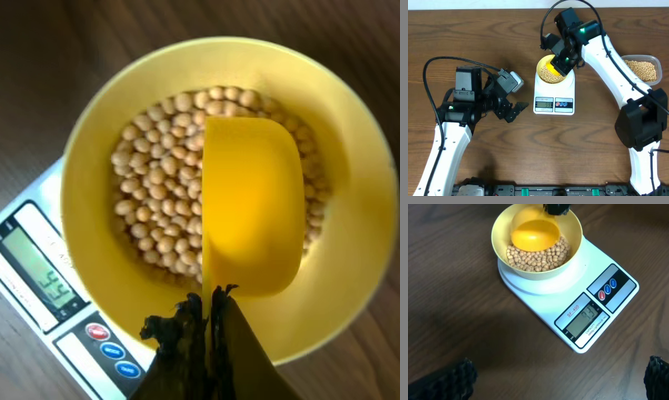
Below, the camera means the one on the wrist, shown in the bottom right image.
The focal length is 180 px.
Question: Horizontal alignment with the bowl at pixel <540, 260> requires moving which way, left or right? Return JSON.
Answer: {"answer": "left"}

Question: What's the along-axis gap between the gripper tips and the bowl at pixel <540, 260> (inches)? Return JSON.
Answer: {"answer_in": 8}

